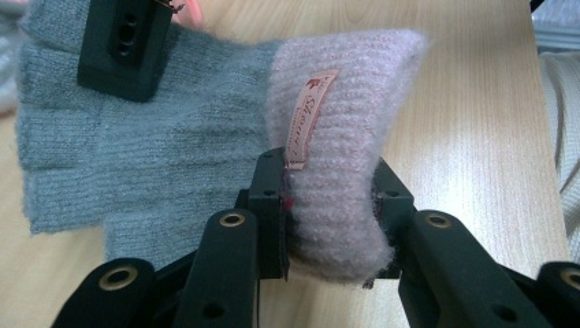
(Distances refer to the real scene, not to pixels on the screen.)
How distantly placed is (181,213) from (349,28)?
195 millimetres

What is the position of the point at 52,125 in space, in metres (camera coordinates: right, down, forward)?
(-0.088, -0.015, 0.109)

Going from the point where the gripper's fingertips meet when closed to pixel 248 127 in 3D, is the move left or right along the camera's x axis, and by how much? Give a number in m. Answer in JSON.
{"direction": "left", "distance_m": 0.027}

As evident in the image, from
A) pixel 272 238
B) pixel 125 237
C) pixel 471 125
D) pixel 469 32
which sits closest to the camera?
pixel 272 238

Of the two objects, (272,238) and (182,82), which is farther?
(182,82)

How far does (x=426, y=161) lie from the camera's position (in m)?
0.169

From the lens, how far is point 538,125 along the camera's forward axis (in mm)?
172

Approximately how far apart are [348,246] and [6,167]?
0.250 meters

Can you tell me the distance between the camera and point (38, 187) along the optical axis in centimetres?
11.0

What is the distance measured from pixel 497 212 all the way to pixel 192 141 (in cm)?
15.3

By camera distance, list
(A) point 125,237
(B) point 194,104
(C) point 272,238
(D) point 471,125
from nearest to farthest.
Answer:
(C) point 272,238 < (A) point 125,237 < (B) point 194,104 < (D) point 471,125

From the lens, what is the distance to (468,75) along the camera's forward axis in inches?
7.65

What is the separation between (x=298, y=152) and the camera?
0.091m

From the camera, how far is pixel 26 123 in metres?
0.104

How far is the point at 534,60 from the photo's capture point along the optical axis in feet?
0.636

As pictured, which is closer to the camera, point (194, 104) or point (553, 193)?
point (194, 104)

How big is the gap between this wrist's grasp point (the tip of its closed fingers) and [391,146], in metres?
0.083

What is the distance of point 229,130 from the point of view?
4.89 inches

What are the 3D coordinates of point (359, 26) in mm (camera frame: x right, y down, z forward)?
(54, -107, 230)

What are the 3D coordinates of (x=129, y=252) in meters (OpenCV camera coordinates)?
(-0.057, 0.031, 0.104)

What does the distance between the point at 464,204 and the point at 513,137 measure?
54mm

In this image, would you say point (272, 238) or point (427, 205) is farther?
point (427, 205)

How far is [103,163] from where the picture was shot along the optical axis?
0.365ft

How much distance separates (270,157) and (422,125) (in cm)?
12.3

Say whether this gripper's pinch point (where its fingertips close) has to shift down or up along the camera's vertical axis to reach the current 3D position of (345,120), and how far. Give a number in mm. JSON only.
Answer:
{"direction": "up", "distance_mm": 20}

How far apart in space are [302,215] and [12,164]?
231 mm

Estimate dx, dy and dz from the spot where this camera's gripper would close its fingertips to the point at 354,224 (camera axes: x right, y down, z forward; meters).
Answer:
(0.007, 0.008, -0.037)
